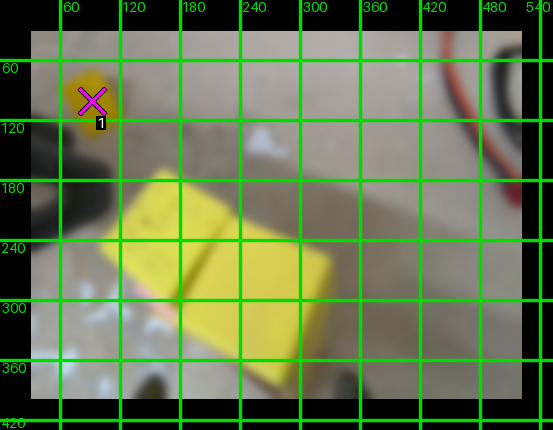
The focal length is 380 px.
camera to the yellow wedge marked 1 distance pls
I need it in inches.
I'd estimate 11 inches.
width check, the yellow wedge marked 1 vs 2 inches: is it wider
no
